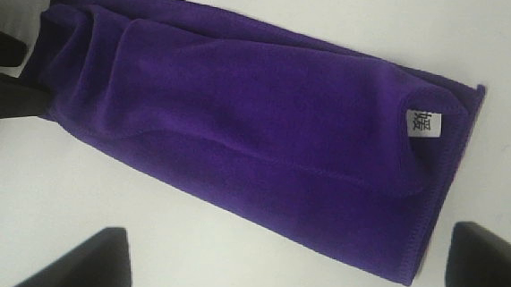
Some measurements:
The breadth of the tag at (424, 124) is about 1.8 centimetres.
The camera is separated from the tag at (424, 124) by 25.6 centimetres.
